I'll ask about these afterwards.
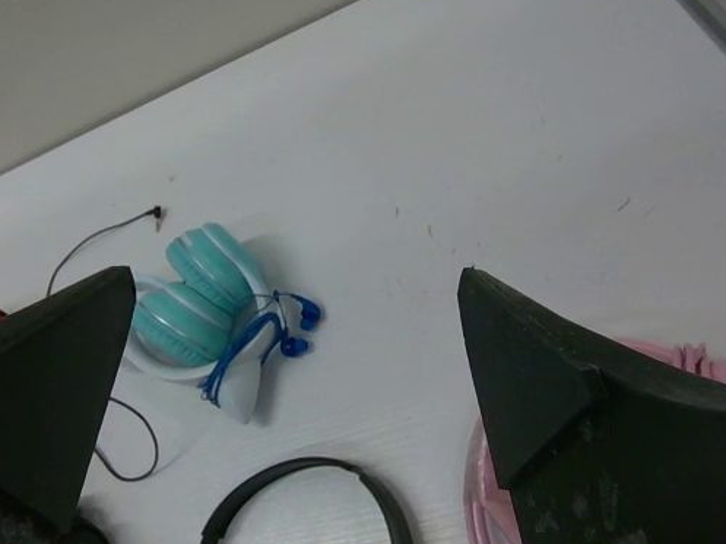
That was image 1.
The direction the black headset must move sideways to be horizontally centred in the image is right.
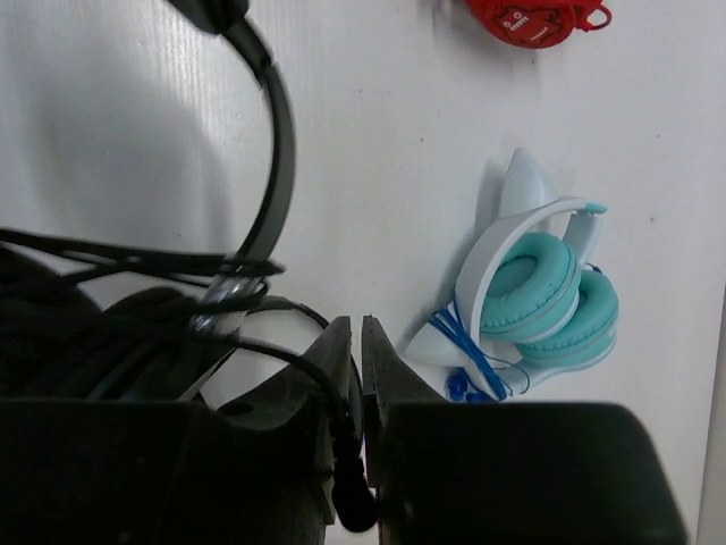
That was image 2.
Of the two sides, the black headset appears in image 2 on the left.
